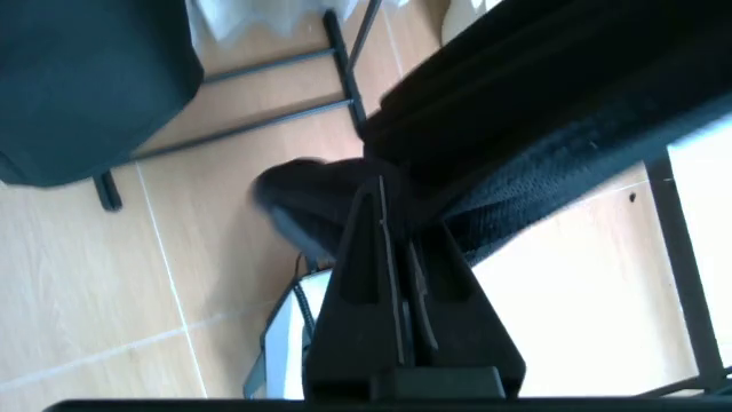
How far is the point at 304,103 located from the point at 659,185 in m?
1.28

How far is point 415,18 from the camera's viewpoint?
1229 mm

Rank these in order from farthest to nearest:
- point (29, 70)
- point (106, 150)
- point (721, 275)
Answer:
point (721, 275) → point (106, 150) → point (29, 70)

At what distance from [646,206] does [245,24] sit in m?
1.52

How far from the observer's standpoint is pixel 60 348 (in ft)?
3.33

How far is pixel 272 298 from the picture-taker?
112.4 centimetres

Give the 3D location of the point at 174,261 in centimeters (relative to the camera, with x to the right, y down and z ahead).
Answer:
(-54.8, 15.8, 107.8)

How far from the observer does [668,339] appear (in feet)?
4.46

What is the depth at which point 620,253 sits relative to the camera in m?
1.33

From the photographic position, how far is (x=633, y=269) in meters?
1.34

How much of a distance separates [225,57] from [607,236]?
142.1 cm

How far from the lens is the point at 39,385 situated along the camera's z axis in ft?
3.29

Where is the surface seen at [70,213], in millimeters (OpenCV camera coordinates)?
(-820, 18, 1033)

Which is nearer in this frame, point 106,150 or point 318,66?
point 106,150

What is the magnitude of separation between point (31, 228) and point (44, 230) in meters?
0.03

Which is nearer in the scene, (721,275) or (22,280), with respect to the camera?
(22,280)

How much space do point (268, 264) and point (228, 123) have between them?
0.44m

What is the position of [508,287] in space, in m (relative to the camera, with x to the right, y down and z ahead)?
(0.491, 0.273, 1.252)

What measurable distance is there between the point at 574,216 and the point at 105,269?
59.19 inches

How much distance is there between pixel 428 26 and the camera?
1.24 metres

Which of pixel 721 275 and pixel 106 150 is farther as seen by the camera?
pixel 721 275

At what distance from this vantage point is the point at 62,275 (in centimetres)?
102.4

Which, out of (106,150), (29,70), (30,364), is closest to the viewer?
(29,70)
